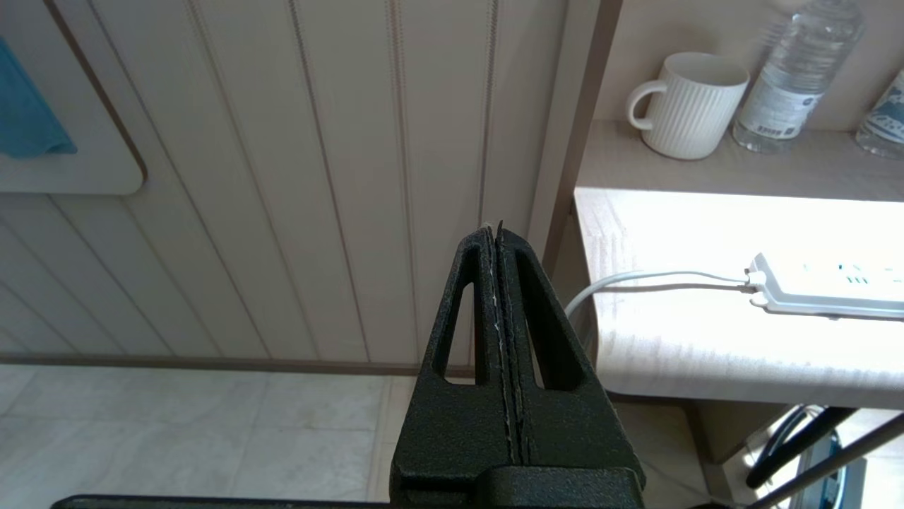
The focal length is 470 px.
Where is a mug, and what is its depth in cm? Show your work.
Position in the image: (698, 89)
Opposite edges: (658, 152), (706, 53)
Size in pixels = √((706 - 658)² + (152 - 53)²) = 110 px
Actual size ≈ 13.3 cm
Distance = focal length × actual size / size in pixels = 470 × 13.3 / 110 = 56.8 cm
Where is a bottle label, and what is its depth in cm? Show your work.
Position in the image: (777, 110)
Opposite edges: (772, 138), (784, 90)
Size in pixels = √((784 - 772)² + (138 - 90)²) = 49 px
Actual size ≈ 5.8 cm
Distance = focal length × actual size / size in pixels = 470 × 5.8 / 49 = 55.6 cm
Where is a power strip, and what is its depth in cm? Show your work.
Position in the image: (821, 283)
Opposite edges: (825, 314), (828, 253)
Size in pixels = √((828 - 825)² + (314 - 253)²) = 61 px
Actual size ≈ 5.8 cm
Distance = focal length × actual size / size in pixels = 470 × 5.8 / 61 = 44.7 cm
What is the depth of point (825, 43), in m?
0.52
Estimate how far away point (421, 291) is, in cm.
103.1
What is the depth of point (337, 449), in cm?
112.8
